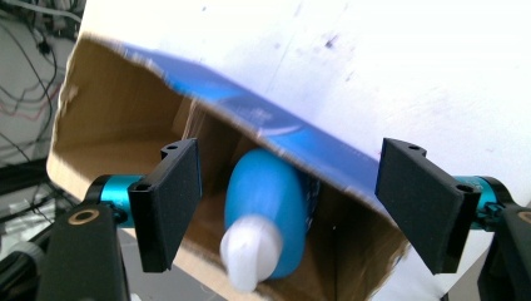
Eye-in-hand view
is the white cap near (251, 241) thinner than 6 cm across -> Yes
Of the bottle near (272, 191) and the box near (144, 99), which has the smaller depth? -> The bottle
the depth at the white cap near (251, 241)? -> Approx. 14.1 cm
